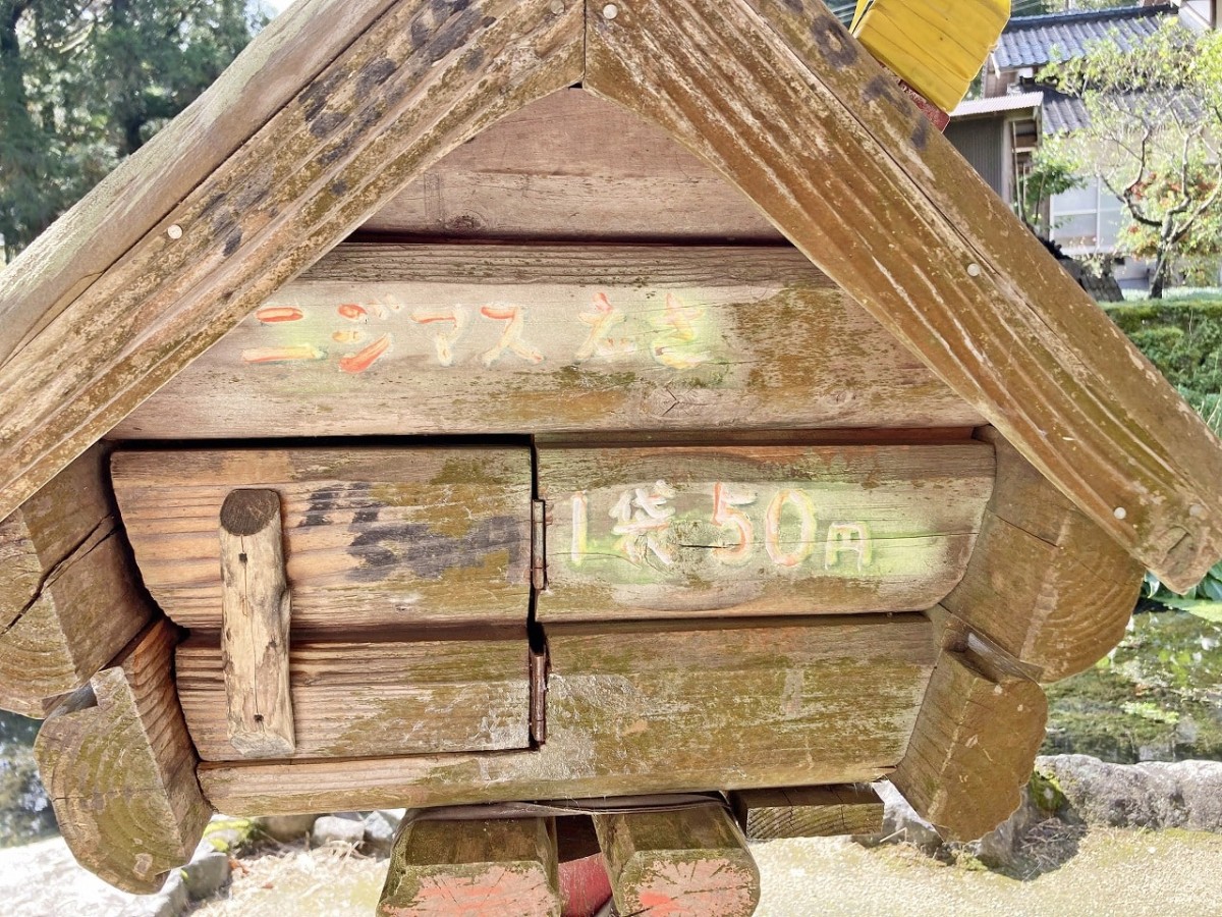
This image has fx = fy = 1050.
**Question:** Is the distance from the camera to the wooden plank at 548,348 smaller than the distance from the camera to pixel 379,100?
**Answer:** Nope.

**Question:** From pixel 750,238, how far is the wooden plank at 548,348? Reply in plain English.
**Answer:** Roughly 14.4 cm.

**Question:** Work out how far pixel 750,238 is from the camera's viewpoint. Reply in plain English.
**Answer:** Maybe 63.1 cm.

**Question:** what's the real distance pixel 767,764 to pixel 173,636
Reply in plain English.
**Answer:** Just about 38.7 cm.

**Question:** How far off is pixel 767,764 from whoever took this picture? Reply in plain English.
**Answer:** About 69.2 cm from the camera.

**Question:** What is the distance between the camera and pixel 173,636? Reply in plain English.
**Answer:** Looks like 64.5 cm.

